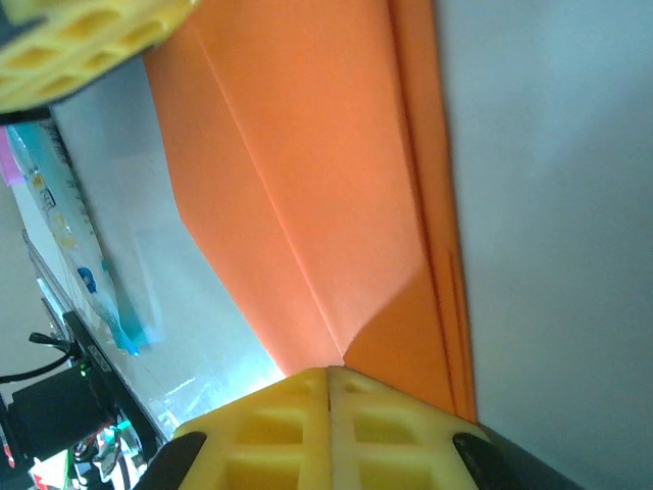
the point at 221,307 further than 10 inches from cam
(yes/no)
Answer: No.
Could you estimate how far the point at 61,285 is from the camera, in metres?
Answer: 0.420 metres.
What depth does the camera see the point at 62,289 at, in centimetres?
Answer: 42.2 centimetres.
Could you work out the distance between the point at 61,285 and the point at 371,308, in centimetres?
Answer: 44.8 centimetres.
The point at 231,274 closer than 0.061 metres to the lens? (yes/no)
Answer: No.
